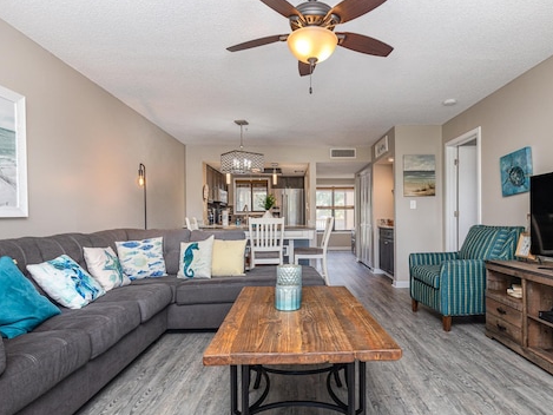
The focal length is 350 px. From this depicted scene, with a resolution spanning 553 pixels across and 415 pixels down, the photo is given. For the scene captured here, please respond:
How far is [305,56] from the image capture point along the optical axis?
1.97m

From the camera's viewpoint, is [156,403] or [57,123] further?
[57,123]

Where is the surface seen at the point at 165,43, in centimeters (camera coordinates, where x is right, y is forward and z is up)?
(-87, 289, 130)

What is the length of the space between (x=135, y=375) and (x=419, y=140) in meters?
4.76

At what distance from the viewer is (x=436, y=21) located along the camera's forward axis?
8.21ft

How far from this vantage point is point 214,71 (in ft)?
11.3

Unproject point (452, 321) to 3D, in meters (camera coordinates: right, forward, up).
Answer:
(1.85, 3.58, -1.20)

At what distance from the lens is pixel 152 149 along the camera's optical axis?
5294mm

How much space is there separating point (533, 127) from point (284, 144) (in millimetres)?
4240

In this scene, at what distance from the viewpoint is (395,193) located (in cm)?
530

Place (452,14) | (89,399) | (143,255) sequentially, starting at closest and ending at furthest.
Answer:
(89,399), (452,14), (143,255)

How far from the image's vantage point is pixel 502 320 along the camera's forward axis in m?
2.87

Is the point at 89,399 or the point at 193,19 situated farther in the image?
the point at 193,19

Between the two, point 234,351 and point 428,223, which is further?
point 428,223

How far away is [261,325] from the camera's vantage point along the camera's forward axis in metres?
1.68

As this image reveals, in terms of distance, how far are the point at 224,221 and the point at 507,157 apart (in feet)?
13.6

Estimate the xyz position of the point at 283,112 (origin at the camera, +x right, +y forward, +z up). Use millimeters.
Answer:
(106, 4764, 1264)

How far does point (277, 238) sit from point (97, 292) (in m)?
2.12

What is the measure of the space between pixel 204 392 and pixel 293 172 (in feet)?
24.2

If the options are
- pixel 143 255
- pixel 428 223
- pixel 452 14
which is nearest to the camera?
pixel 452 14

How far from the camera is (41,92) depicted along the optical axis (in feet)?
9.90

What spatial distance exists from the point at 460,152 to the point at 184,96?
153 inches

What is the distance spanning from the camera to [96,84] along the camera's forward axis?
3811mm
